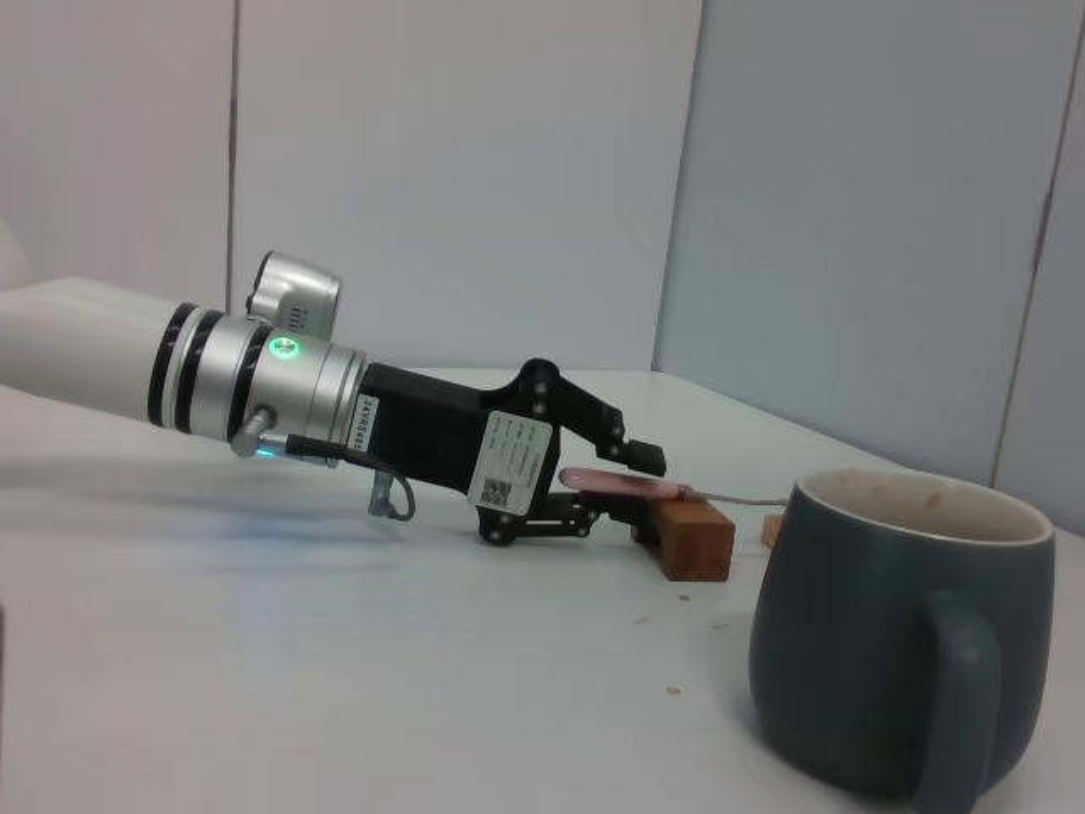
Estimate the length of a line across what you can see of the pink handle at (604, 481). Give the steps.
Physical size ≈ 6.5 cm
Endpoints: (559, 477), (686, 490)
Size in pixels = √((686 − 559)² + (490 − 477)²) = 128 px
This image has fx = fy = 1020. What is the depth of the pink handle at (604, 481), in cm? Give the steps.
Distance from the camera = focal length × physical size / size in pixels = 1020 × 6.5 / 128 = 51.8 cm
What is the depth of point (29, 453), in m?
0.561
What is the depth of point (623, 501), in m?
0.503
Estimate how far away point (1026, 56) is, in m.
0.675
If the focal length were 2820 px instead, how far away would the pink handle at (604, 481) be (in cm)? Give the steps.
Distance from the camera = focal length × physical size / size in pixels = 2820 × 6.5 / 128 = 143.2 cm
